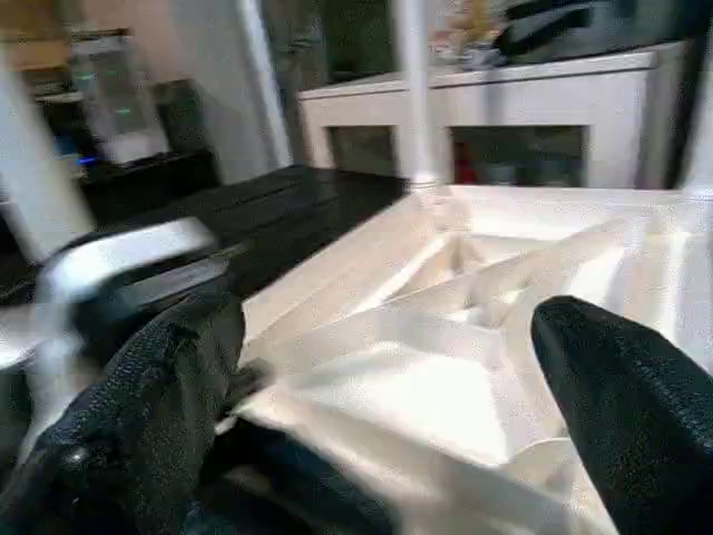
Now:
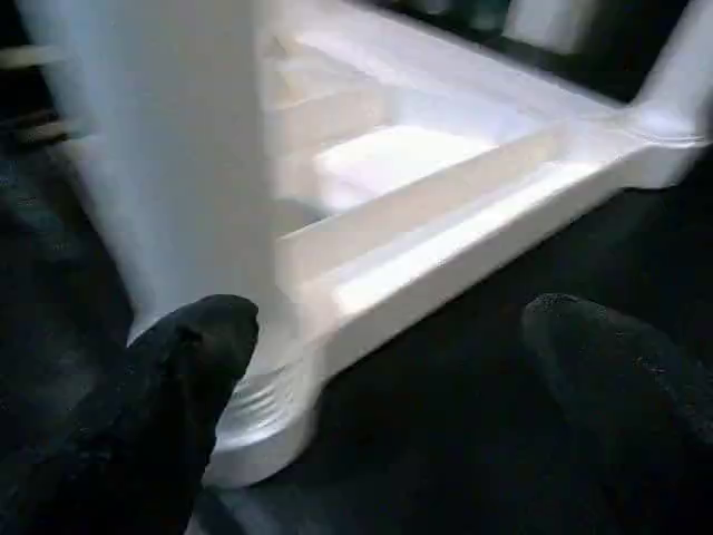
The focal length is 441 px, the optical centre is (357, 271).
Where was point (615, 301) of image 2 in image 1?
out of view
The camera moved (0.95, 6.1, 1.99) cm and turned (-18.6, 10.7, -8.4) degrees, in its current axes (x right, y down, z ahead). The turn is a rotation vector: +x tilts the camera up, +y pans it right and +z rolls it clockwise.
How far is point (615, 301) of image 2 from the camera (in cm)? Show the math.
Same point in image 1: out of view, so can't triangulate
Depth by eye ≈ 23.4 cm
